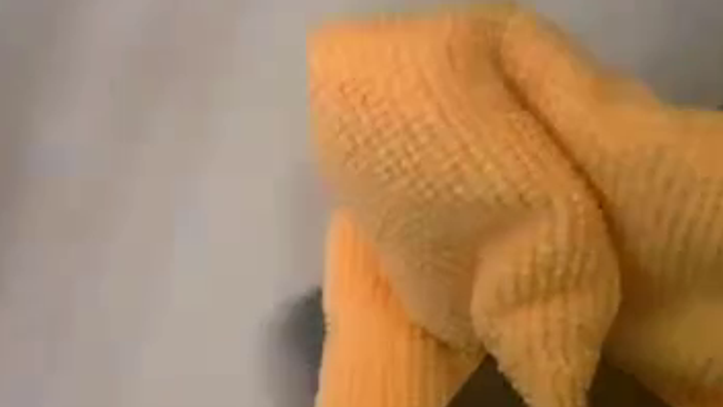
The distance between the lens and the microfiber cloth located at (635,272) is 9 cm.
By my estimate, the spot at pixel (452,212) is 9 cm from the camera.
The camera's distance to the spot at pixel (656,253) comes out to 9 cm.
Checking the spot at pixel (368,196) against the spot at pixel (101,124), the one with less depth is the spot at pixel (368,196).
The estimated distance from the spot at pixel (35,235) to the microfiber cloth located at (635,272) is 10 cm.
The spot at pixel (452,212) and the spot at pixel (101,124) are 7 cm apart.
The vector from the spot at pixel (682,315) to the spot at pixel (656,253) has a length of 1 cm.
